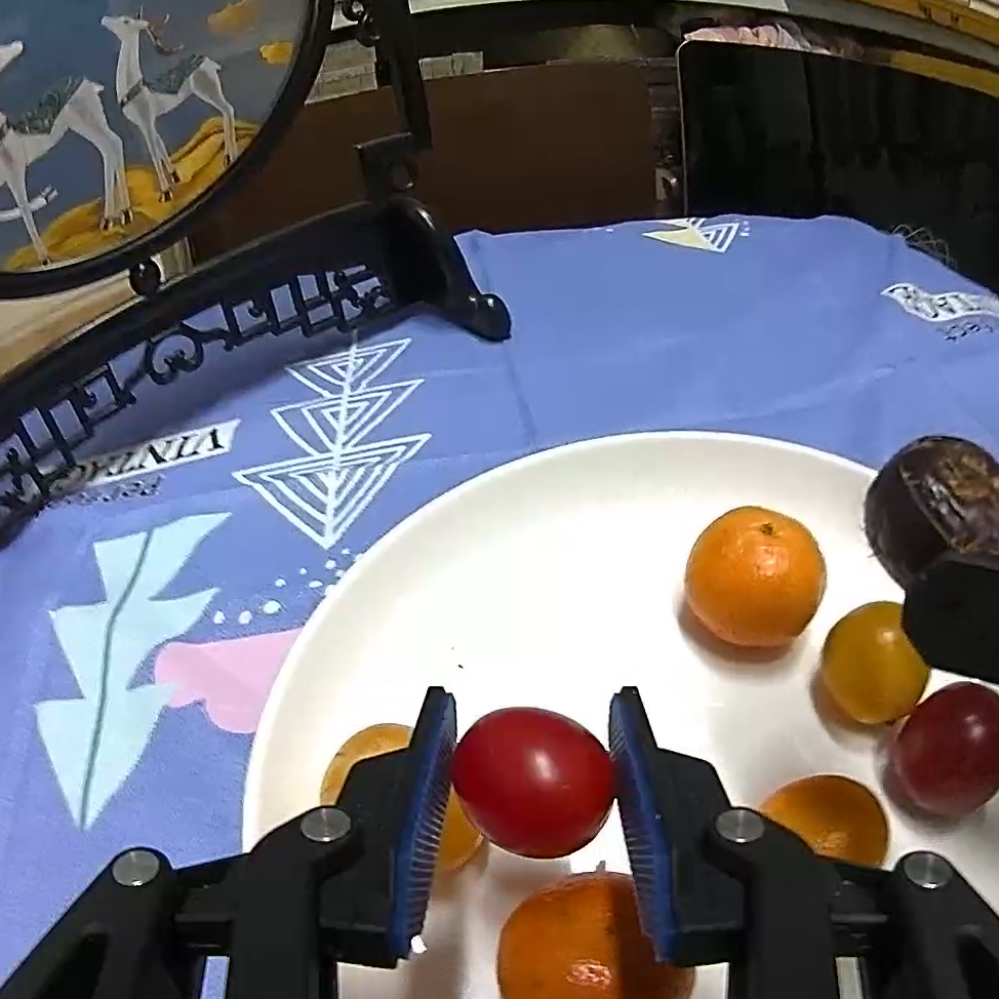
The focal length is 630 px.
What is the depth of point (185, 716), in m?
0.206
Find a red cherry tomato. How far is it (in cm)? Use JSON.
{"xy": [529, 772], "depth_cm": 10.5}
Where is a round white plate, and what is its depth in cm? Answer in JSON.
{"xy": [535, 587], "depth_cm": 22.4}
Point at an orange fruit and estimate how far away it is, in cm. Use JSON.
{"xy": [752, 564], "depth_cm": 18.0}
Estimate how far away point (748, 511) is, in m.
0.192
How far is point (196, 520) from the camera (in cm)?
28.6
